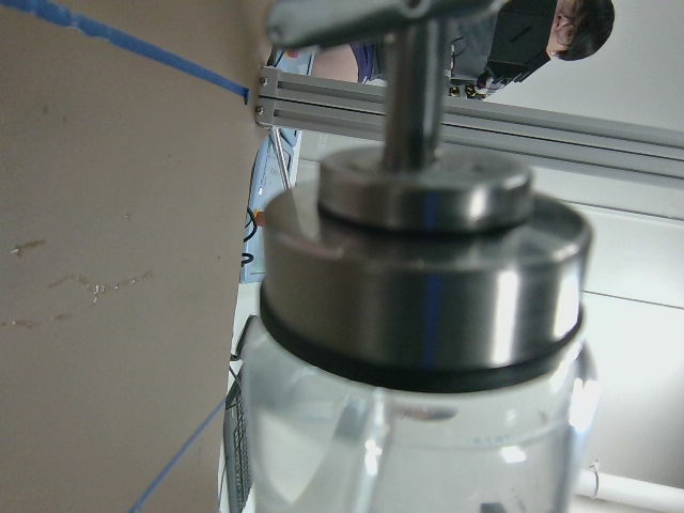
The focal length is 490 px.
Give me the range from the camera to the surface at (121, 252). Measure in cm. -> Close to 36.4 cm.
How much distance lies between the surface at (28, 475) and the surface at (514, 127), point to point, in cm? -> They're about 52.9 cm apart.
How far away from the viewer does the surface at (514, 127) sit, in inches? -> 21.4 in, roughly.
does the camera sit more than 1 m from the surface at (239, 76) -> No.
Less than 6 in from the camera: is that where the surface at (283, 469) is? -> No.
